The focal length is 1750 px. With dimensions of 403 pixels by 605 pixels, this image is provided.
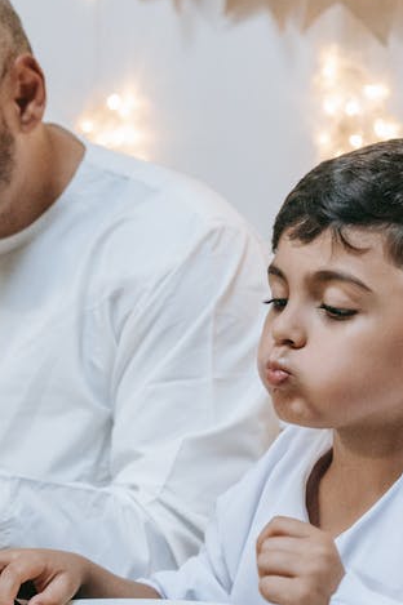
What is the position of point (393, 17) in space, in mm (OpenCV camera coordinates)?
(294, -438, 2711)

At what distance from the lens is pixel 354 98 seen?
2.77m

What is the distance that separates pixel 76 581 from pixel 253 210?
1.42 m

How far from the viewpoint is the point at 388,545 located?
5.34 feet

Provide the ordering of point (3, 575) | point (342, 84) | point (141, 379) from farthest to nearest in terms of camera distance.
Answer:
point (342, 84)
point (141, 379)
point (3, 575)

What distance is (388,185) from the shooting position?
1669mm

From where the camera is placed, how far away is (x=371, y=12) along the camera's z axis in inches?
107

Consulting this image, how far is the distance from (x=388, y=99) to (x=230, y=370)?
1.94 feet

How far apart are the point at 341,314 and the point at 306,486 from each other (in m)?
0.23

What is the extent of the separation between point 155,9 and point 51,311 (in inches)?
35.7

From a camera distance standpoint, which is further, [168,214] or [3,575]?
[168,214]

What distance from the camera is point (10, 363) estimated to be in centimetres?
243

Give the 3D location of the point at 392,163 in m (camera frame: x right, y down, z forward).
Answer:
(0.18, -0.13, 1.69)

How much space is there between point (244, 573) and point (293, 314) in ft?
1.01

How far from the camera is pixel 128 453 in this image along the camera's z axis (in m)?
2.32

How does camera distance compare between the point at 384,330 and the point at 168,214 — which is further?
the point at 168,214

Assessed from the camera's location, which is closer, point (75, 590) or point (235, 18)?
point (75, 590)

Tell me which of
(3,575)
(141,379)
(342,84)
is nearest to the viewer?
(3,575)

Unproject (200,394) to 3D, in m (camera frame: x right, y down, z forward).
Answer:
(0.00, 0.12, 2.33)

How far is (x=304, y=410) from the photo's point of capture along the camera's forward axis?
5.35 ft

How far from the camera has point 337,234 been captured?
1.66m

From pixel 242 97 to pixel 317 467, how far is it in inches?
51.5

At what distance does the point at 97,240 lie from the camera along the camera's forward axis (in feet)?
8.07
